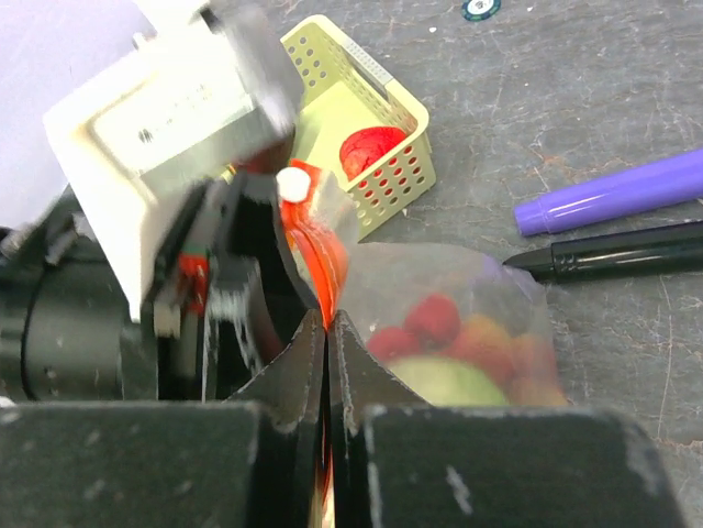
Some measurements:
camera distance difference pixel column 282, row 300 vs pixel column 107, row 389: 4.3 cm
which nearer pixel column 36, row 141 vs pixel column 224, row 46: pixel column 224, row 46
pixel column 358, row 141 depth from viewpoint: 40.2 cm
